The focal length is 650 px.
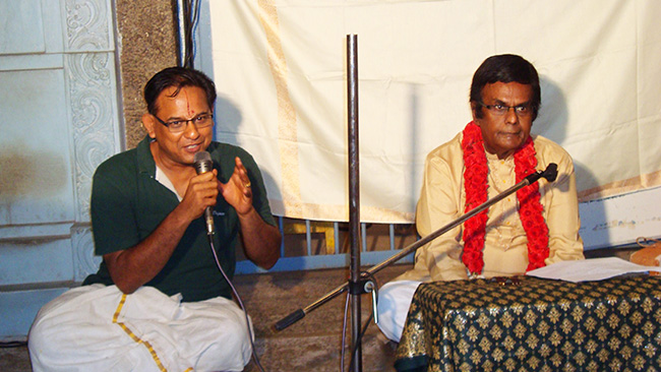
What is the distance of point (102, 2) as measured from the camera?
3.73 meters

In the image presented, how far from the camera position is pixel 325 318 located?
374 centimetres

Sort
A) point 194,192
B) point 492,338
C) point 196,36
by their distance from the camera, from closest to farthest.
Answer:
1. point 492,338
2. point 194,192
3. point 196,36

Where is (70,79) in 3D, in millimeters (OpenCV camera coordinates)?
(-1519, -621, 3803)

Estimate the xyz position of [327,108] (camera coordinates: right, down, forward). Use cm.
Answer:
(-2, -47, 396)

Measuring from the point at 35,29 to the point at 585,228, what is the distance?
145 inches

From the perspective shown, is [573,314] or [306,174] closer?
[573,314]

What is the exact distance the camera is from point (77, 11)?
3746 mm

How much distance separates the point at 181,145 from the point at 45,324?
0.93 meters

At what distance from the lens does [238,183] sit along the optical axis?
107 inches

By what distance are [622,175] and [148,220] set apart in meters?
3.04

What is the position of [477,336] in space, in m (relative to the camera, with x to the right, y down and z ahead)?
(0.46, 0.48, 2.05)

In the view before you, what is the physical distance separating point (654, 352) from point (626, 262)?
1.39ft

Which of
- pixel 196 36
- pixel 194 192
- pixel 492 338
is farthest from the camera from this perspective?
pixel 196 36

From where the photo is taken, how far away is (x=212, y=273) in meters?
2.99

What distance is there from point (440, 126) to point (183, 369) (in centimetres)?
223

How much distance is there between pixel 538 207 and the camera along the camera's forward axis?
324 cm

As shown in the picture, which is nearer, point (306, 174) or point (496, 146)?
point (496, 146)

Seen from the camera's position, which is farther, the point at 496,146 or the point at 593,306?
the point at 496,146

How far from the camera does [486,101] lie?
3.21 m

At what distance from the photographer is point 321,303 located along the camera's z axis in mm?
2184

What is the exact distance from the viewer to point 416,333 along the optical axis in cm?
227

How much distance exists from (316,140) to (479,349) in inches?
86.1
